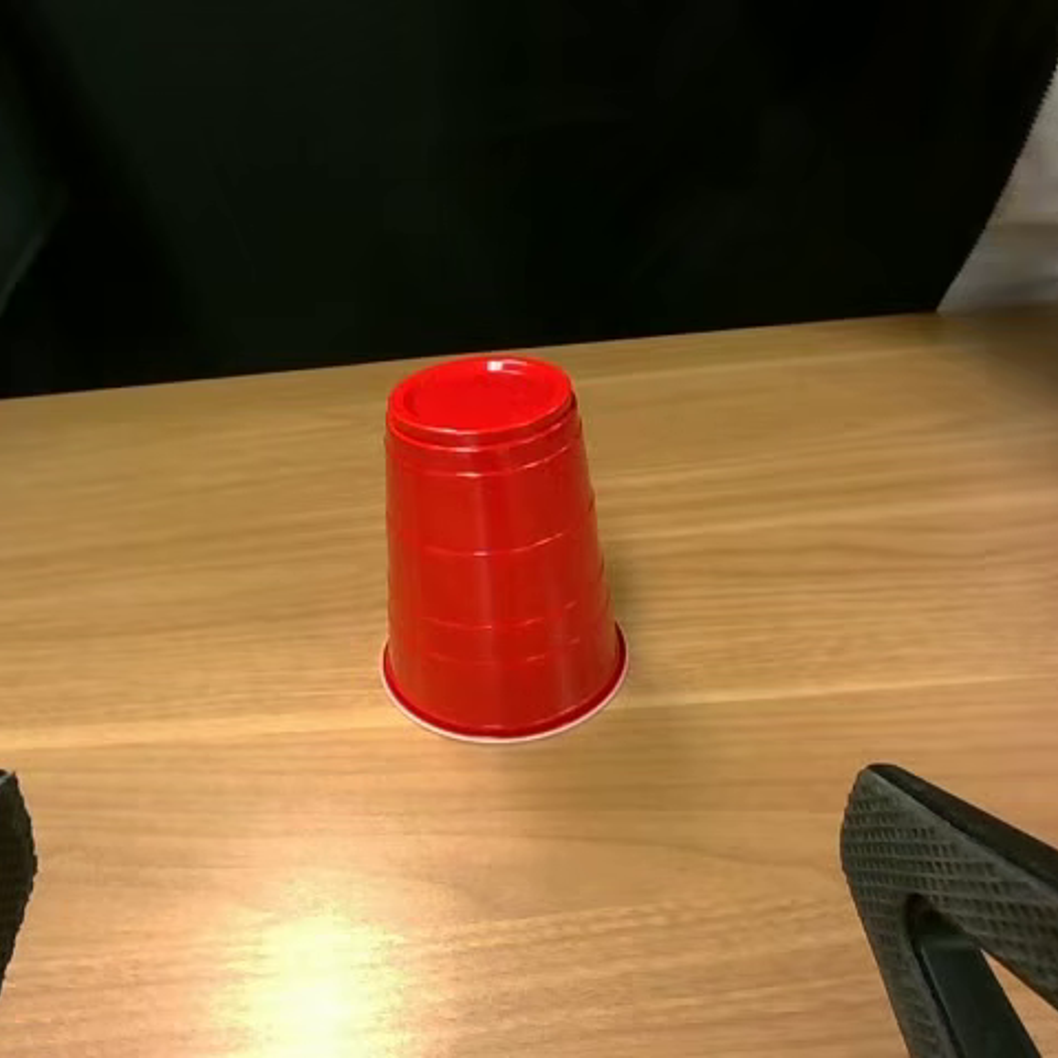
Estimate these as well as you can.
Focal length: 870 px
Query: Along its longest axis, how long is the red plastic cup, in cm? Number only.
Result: 13.4
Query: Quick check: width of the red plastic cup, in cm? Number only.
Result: 7.3
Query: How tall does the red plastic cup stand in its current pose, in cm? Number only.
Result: 11.2
